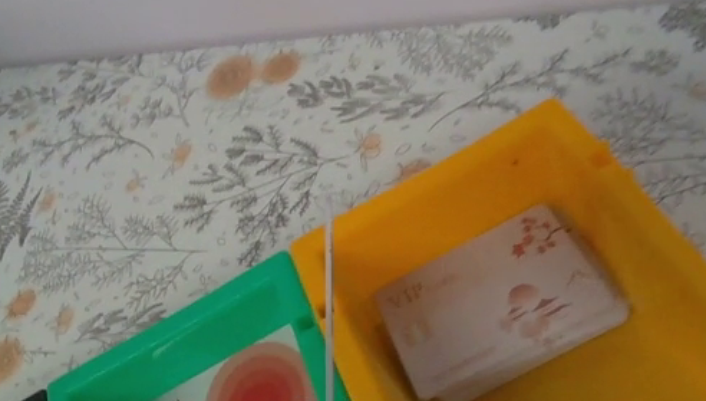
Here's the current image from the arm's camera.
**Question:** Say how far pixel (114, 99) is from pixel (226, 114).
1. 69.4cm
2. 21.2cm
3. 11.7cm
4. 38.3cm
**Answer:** 3

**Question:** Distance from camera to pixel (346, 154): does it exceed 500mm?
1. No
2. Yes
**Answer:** 1

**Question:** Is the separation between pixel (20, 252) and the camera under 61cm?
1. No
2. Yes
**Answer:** 2

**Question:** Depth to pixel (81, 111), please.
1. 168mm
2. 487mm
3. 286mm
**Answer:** 2

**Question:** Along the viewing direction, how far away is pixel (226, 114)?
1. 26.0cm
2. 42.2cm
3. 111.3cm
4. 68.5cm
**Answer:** 2

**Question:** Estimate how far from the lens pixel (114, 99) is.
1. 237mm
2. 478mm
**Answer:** 2

